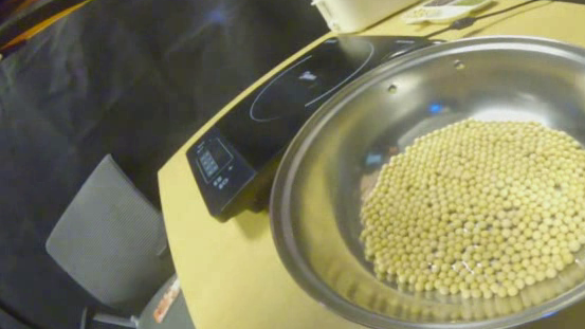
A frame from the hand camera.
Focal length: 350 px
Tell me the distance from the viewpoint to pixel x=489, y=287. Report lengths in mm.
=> 160 mm
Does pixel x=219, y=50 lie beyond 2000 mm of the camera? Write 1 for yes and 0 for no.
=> 0
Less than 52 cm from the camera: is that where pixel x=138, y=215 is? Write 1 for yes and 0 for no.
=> 0
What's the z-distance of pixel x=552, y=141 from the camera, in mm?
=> 203 mm
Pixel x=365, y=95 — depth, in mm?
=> 295 mm
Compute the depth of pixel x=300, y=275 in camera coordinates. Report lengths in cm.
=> 18.6 cm
